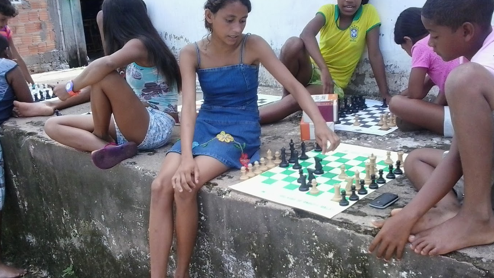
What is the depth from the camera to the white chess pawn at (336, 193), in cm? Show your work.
Edge pixels: (339, 183), (335, 201)
Actual span across the line of sight ~ 8.8 cm
Span in the image = sqrt((339 - 335)**2 + (201 - 183)**2) = 18 px
Focal length ~ 510 px
Distance = focal length * actual span / span in the image = 510 * 8.8 / 18 = 249.3 cm
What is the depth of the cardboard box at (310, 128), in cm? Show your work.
Edge pixels: (300, 129), (334, 131)
Actual span across the line of sight ~ 23.6 cm
Span in the image = sqrt((334 - 300)**2 + (131 - 129)**2) = 34 px
Distance = focal length * actual span / span in the image = 510 * 23.6 / 34 = 354.0 cm
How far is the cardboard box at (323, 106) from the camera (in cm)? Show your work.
Edge pixels: (303, 112), (337, 112)
Actual span across the line of sight ~ 24.5 cm
Span in the image = 337 - 303 = 34 px
Distance = focal length * actual span / span in the image = 510 * 24.5 / 34 = 367.5 cm
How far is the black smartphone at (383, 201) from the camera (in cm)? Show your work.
Edge pixels: (373, 207), (395, 194)
Actual span across the line of sight ~ 12.1 cm
Span in the image = sqrt((395 - 373)**2 + (207 - 194)**2) = 26 px
Distance = focal length * actual span / span in the image = 510 * 12.1 / 26 = 237.3 cm
